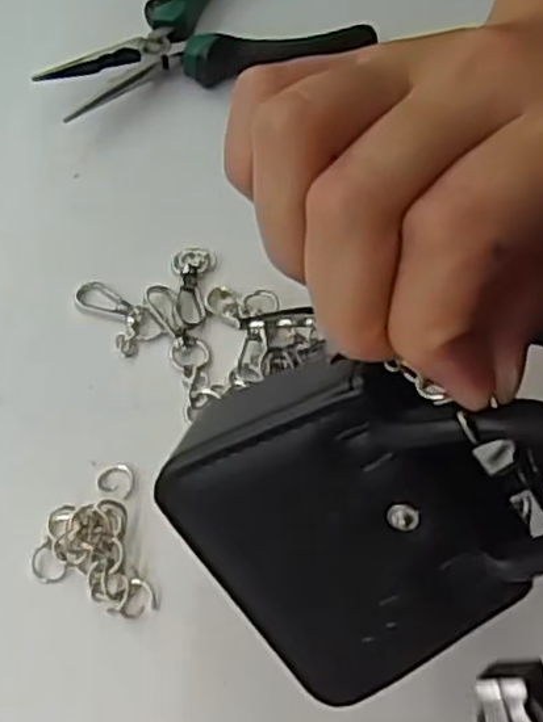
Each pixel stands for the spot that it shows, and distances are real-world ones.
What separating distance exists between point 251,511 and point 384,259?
7.6 centimetres

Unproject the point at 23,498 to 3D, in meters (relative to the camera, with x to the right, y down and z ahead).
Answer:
(-0.086, 0.047, 0.291)

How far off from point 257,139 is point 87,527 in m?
0.17

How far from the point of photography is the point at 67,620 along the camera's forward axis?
0.27 metres

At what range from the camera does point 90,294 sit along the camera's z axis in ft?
1.08

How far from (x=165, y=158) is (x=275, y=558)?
0.716 ft

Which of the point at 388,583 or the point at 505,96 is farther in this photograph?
the point at 388,583

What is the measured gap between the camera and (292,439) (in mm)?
192

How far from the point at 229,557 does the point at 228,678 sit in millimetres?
76

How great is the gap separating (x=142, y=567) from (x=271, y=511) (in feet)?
0.32

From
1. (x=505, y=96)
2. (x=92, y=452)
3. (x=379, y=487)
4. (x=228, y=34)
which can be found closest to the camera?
(x=505, y=96)

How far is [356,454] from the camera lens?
0.625 ft

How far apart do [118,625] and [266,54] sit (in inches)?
10.27

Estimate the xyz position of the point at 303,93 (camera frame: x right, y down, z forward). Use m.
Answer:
(0.006, -0.051, 0.158)

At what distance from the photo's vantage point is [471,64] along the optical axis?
0.16m

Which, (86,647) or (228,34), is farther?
(228,34)

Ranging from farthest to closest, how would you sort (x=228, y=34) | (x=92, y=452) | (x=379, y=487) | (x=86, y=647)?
(x=228, y=34) > (x=92, y=452) > (x=86, y=647) > (x=379, y=487)

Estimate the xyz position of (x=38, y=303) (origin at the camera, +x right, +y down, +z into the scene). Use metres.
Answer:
(-0.093, -0.023, 0.329)

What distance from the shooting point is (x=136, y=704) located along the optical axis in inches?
10.41

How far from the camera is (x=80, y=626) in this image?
27.4 cm

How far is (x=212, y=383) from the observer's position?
0.31 m

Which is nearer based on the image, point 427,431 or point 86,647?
point 427,431

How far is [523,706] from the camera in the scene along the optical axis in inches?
5.89
